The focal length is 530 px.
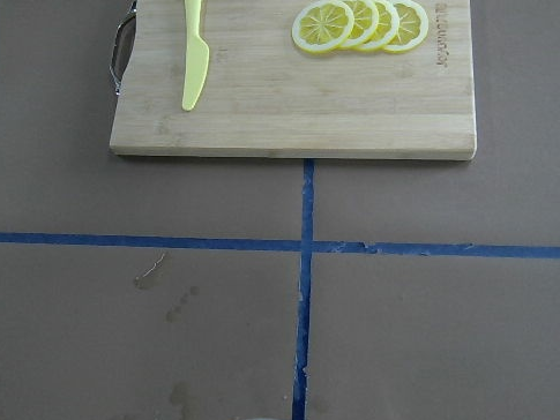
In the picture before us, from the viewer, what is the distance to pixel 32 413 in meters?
0.435

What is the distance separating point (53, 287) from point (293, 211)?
0.226m

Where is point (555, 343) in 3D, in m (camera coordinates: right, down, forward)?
(0.211, 0.102, 0.411)

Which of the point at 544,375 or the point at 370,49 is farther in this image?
the point at 370,49

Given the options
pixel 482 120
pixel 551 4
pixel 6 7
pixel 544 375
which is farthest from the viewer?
pixel 6 7

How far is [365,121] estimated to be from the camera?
0.477 m

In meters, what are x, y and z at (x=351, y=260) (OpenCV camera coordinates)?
(0.060, 0.043, 0.452)

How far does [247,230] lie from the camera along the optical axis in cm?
47.2

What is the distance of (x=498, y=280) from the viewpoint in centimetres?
43.2

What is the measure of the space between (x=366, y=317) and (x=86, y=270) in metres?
0.251

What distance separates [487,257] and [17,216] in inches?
16.76

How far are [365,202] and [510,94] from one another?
0.545 ft

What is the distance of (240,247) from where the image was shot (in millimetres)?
467

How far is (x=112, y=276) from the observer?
471 millimetres

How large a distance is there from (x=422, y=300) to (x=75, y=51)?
0.430 metres

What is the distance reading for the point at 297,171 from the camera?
0.487 meters

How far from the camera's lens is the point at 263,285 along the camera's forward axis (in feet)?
1.484

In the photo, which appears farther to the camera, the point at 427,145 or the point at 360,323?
the point at 427,145

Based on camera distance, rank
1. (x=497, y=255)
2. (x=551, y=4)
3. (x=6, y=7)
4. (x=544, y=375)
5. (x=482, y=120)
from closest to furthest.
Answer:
(x=544, y=375), (x=497, y=255), (x=482, y=120), (x=551, y=4), (x=6, y=7)

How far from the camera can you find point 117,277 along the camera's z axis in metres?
0.470

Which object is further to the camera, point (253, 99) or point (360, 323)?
point (253, 99)

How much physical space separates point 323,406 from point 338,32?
1.081 feet

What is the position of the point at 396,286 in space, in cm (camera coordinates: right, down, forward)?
(9.6, 6.3, 44.0)
